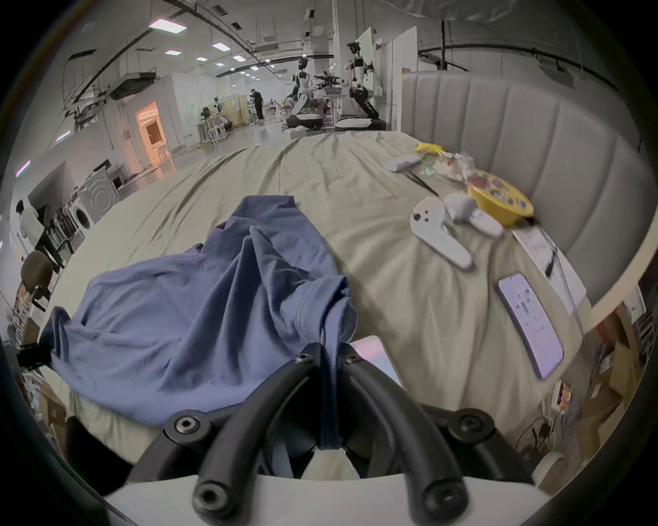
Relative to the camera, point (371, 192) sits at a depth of 38.8cm.
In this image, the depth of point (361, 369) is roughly 7.8cm.
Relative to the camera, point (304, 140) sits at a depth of 76.5cm.
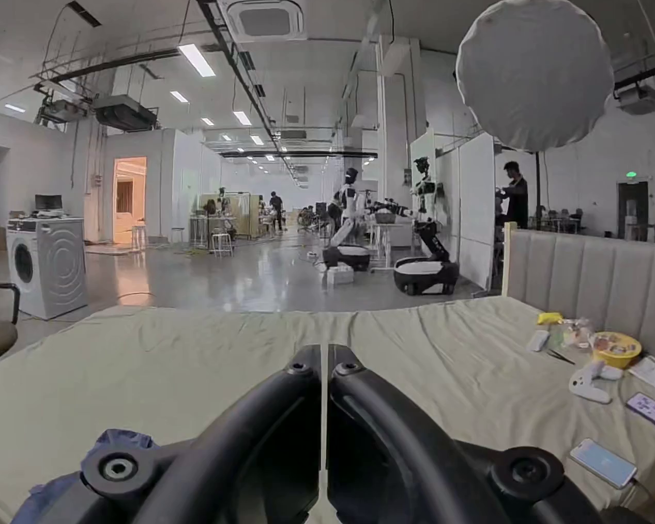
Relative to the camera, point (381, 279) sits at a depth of 397.3cm.
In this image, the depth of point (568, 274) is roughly 93.4cm.
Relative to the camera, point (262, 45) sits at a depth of 582.2cm.
